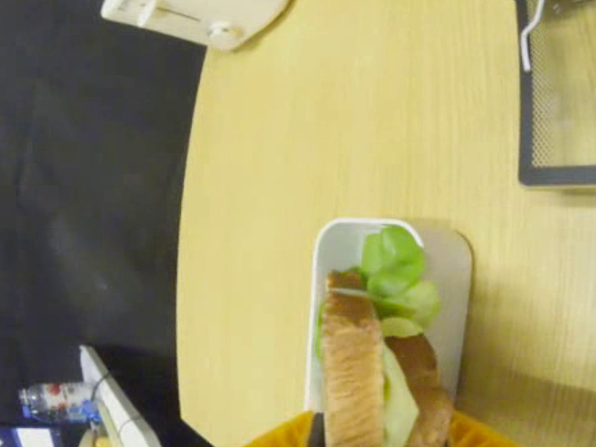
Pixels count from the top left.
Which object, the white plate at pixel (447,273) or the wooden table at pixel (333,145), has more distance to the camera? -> The wooden table
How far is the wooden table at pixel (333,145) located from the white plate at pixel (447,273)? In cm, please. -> 14.8 centimetres
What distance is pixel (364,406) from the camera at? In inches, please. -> 3.9 inches
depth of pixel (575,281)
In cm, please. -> 15.5 centimetres
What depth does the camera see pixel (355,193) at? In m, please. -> 0.269 metres
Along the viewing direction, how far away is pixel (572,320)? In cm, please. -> 15.3 centimetres
